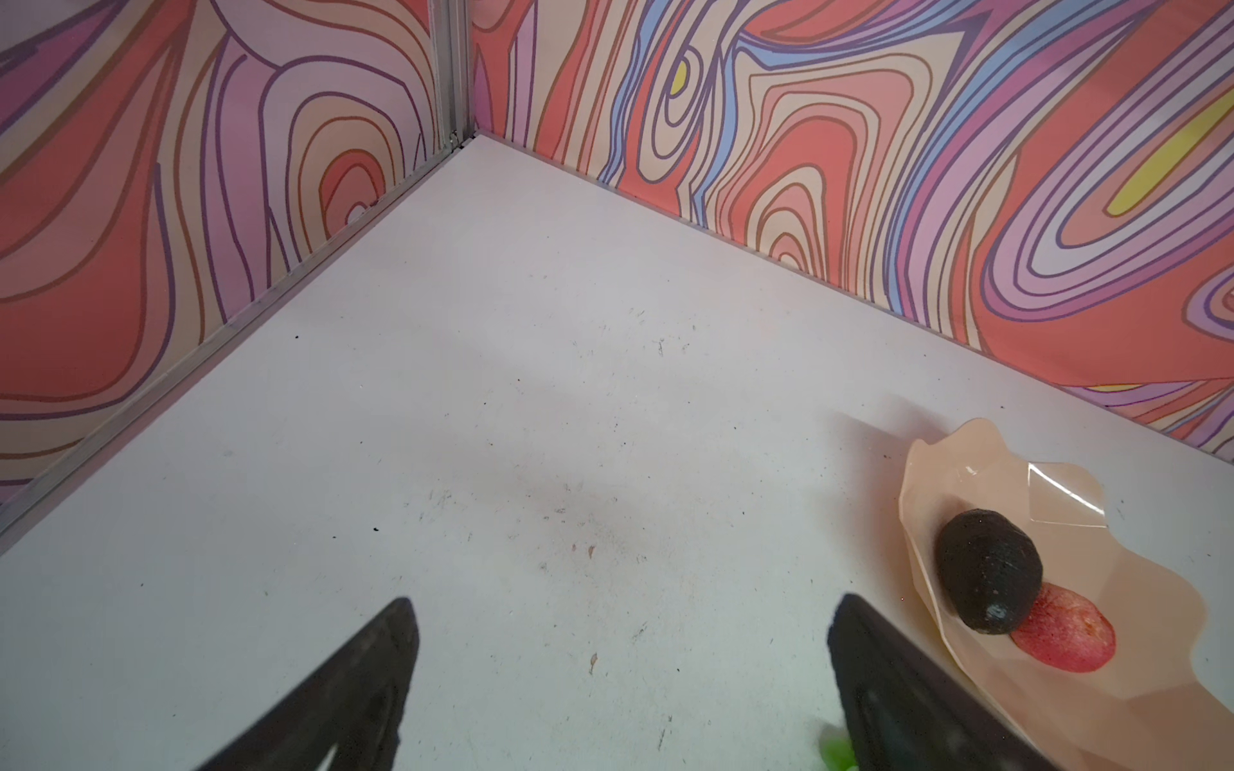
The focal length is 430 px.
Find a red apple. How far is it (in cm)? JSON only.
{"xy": [1064, 633], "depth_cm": 31.2}
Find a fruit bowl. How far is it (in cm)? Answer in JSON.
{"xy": [1103, 713], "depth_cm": 31.0}
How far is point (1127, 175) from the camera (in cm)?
43.4
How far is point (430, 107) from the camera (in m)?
0.54
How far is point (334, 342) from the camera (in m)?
0.35
